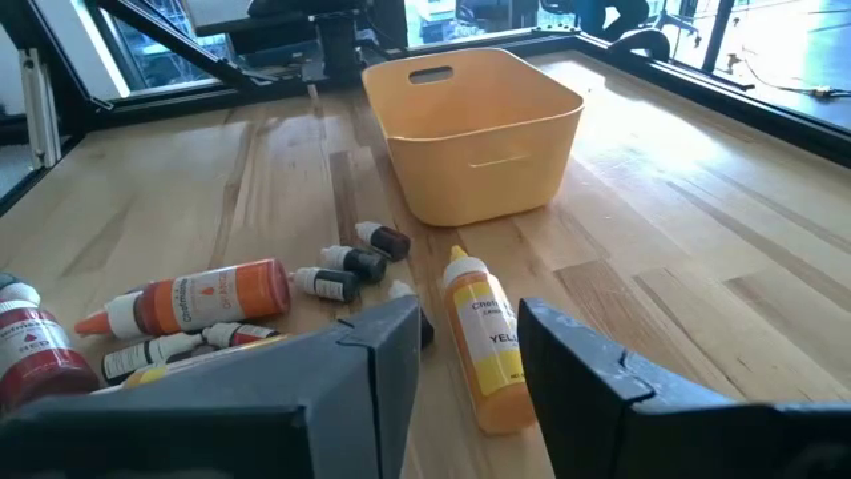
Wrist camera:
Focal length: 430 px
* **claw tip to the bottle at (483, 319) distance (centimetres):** 10
